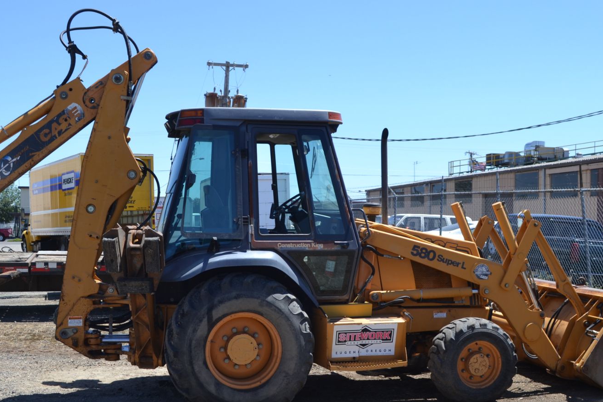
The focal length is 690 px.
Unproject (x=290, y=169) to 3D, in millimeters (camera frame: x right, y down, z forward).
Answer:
(-104, -283, 6274)

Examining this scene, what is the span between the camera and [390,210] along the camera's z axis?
2987cm

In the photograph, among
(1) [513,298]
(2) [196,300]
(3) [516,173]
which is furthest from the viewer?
(3) [516,173]

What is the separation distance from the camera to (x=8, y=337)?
388 inches

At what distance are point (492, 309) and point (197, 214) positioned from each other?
325 centimetres

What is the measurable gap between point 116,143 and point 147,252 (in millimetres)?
1107

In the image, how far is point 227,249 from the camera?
5931 mm

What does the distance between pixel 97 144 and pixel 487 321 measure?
3.82m

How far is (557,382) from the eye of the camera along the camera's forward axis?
7142 millimetres

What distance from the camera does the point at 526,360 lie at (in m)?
7.58

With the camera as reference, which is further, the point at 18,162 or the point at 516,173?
the point at 516,173

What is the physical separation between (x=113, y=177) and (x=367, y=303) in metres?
2.56

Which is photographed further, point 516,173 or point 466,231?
point 516,173

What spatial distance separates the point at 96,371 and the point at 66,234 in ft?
39.0

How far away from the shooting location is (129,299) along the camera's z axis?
19.2 feet

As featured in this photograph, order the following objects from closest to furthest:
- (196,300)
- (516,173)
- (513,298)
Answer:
1. (196,300)
2. (513,298)
3. (516,173)

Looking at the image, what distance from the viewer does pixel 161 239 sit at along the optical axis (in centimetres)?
558

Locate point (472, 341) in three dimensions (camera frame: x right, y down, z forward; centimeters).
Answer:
(153, 126, 618)

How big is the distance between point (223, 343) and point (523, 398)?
9.71ft

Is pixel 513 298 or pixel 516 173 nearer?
pixel 513 298

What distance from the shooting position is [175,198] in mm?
6125

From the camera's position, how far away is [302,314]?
5783 millimetres

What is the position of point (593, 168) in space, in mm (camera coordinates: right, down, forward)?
(10727, -1186, 25963)
